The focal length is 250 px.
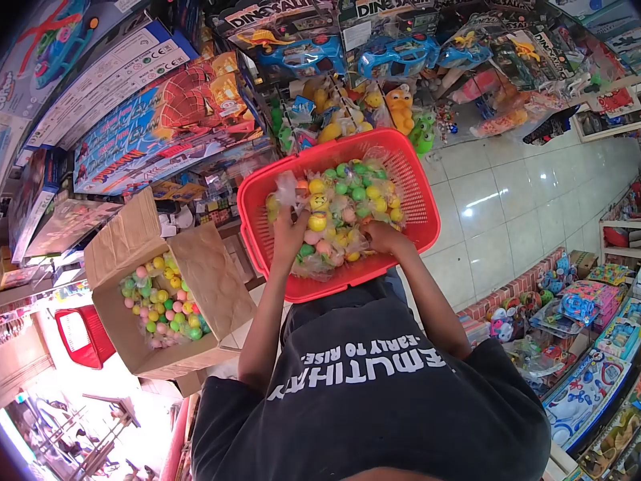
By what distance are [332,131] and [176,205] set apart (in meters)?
0.604

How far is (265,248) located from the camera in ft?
1.788

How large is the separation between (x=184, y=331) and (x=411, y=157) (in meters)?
0.812

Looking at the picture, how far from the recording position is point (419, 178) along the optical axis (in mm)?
501

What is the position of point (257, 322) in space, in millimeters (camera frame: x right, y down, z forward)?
(-115, 147, 420)

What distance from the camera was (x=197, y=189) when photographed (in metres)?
0.772

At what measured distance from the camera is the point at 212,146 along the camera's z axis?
44.8 cm

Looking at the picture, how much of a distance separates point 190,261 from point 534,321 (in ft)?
5.460

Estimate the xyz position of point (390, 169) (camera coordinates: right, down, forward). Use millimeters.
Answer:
(181, -186, 608)

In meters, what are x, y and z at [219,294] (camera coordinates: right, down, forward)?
(-0.241, 0.127, 0.544)

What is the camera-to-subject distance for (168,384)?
1075 millimetres

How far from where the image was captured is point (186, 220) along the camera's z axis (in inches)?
47.95

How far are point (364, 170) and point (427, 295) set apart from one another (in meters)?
0.366

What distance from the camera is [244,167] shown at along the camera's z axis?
104.6 centimetres

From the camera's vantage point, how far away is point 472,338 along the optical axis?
3.586ft

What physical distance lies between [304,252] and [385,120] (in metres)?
0.448

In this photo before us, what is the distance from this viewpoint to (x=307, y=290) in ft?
1.769

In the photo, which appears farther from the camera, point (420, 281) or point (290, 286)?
point (290, 286)

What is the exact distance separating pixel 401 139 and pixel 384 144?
6.2 cm

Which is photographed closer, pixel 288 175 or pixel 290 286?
pixel 288 175
